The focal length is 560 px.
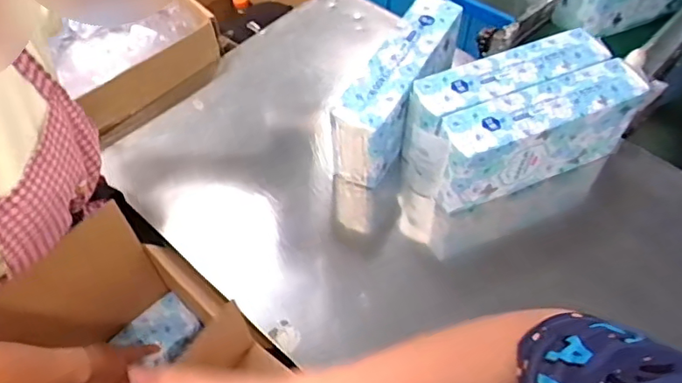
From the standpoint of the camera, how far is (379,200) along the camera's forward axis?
1101mm

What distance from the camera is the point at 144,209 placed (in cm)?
104.6

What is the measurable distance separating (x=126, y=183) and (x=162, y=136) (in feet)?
0.421

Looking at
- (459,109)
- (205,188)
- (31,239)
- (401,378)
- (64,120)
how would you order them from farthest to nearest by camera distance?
(205,188)
(459,109)
(64,120)
(31,239)
(401,378)

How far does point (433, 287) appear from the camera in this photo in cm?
94.4

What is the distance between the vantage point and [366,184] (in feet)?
3.335

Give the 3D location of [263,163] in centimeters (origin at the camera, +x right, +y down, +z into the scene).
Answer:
(-16.5, -5.9, 119.0)

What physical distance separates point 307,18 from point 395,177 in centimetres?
44.3

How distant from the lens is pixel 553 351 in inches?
16.65

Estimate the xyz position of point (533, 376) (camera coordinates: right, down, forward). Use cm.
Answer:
(14.6, 14.0, 42.2)

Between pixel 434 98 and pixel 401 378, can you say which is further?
pixel 434 98

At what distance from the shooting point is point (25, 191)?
65.6 centimetres

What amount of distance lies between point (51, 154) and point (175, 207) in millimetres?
339

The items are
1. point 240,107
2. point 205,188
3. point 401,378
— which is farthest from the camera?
point 240,107

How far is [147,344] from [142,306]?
6.7cm

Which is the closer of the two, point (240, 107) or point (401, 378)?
point (401, 378)

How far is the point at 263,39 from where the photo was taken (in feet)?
3.973

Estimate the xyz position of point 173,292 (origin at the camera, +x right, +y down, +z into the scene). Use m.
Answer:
(-0.313, 0.189, 1.043)

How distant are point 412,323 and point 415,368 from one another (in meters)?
0.427

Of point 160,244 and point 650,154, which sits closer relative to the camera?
point 160,244

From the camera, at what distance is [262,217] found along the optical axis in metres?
1.041

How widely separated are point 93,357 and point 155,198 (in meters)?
0.300

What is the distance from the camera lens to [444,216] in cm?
100.4
